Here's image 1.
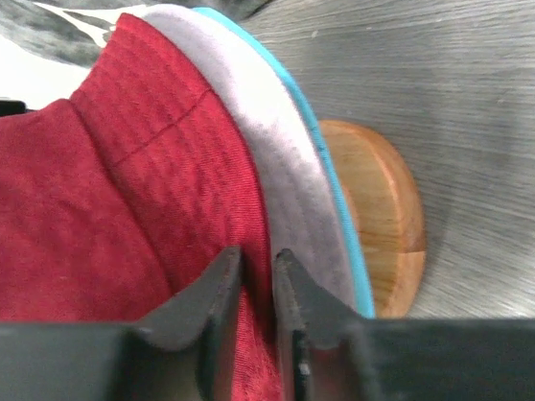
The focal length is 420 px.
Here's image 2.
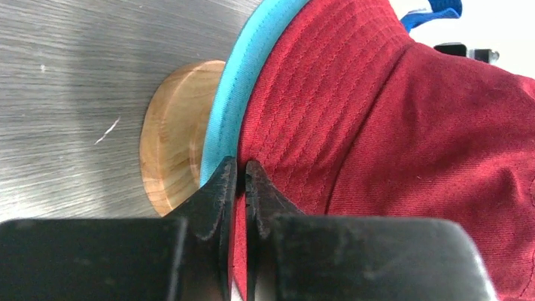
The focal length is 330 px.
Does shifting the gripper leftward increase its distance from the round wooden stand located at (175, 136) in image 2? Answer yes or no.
No.
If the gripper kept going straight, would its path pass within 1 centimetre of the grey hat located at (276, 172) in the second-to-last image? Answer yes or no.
No.
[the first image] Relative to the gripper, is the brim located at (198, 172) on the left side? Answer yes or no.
Yes.
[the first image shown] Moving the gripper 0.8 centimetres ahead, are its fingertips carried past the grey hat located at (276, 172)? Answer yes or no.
No.
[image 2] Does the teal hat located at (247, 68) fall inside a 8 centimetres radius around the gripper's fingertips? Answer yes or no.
Yes.
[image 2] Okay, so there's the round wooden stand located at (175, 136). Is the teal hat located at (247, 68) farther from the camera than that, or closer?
closer
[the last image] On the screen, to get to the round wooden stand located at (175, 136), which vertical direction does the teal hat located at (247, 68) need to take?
down
